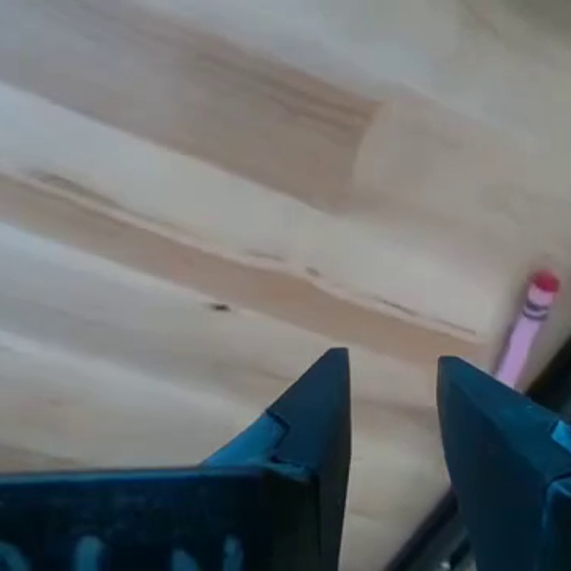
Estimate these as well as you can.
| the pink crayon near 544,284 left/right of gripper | right |
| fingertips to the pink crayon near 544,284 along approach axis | 6.8 cm |
